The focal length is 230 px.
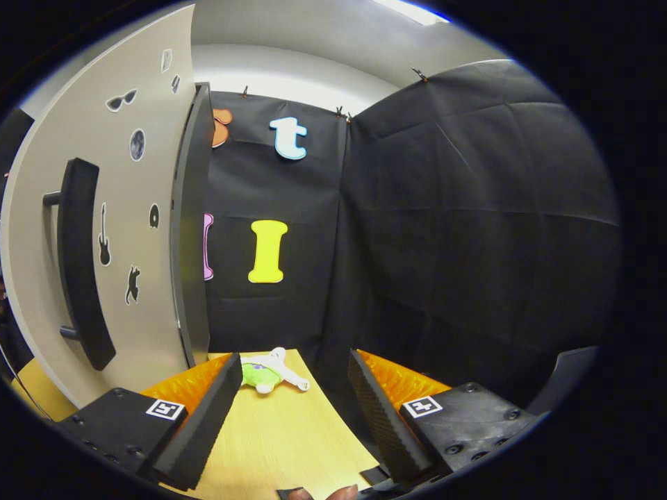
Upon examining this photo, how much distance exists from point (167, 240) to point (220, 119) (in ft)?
2.44

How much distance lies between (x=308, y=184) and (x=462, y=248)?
0.68 metres

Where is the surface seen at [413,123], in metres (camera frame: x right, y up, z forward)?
(0.331, 0.536, 0.675)

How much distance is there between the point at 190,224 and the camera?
0.40 metres

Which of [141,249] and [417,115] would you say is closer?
[141,249]

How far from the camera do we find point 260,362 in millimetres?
547

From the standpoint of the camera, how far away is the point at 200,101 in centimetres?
30.3

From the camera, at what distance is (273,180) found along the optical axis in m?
0.84

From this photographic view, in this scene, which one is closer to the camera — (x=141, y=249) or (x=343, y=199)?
(x=141, y=249)

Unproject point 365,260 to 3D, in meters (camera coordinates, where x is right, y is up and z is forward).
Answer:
(0.130, -0.046, 0.897)

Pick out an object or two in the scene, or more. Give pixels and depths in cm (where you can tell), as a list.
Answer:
- table (277, 437)
- small plush toy (267, 371): 51.5 cm
- cabinet door (124, 229)

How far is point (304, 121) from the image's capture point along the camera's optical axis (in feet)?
2.96

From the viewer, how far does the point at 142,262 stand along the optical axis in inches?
8.05

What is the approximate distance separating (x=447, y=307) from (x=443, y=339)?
0.11 m

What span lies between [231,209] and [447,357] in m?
0.94

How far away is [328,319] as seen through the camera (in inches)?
39.30

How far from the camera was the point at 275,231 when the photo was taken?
2.827 feet

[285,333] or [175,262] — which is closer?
[175,262]
